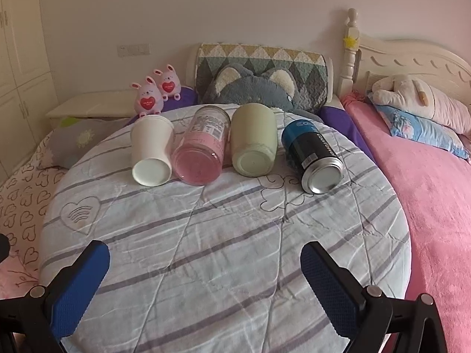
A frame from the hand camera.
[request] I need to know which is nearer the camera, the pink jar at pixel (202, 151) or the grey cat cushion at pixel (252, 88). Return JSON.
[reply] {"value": "pink jar"}
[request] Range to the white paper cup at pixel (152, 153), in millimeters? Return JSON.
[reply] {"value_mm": 293}
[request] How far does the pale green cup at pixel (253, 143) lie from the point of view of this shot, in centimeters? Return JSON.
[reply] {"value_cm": 29.7}
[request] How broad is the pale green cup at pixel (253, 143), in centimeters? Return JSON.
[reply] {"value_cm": 6.9}
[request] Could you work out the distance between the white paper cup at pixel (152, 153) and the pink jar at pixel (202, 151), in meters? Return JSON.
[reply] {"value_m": 0.066}
